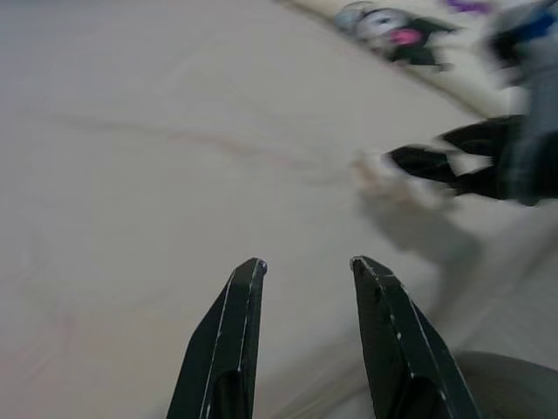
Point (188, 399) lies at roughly 63 mm from the camera.
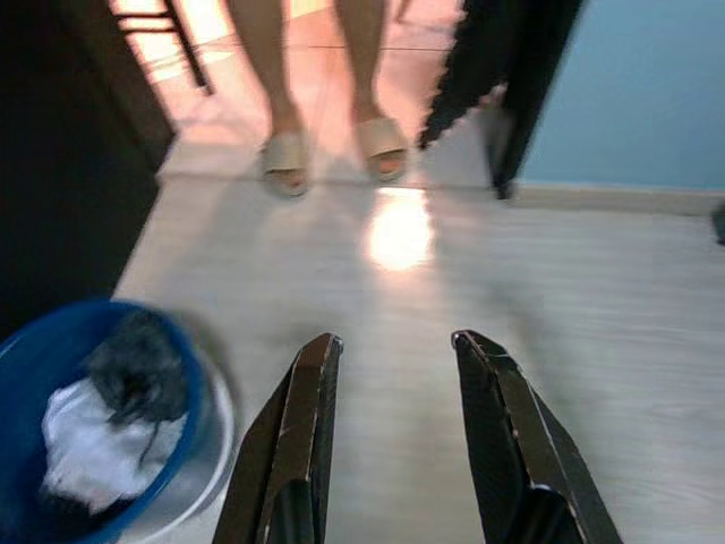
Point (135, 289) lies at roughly 930 mm from the camera.
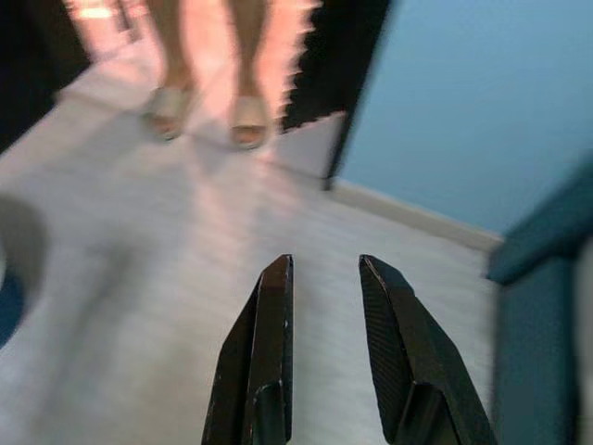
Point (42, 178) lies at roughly 918 mm from the camera.
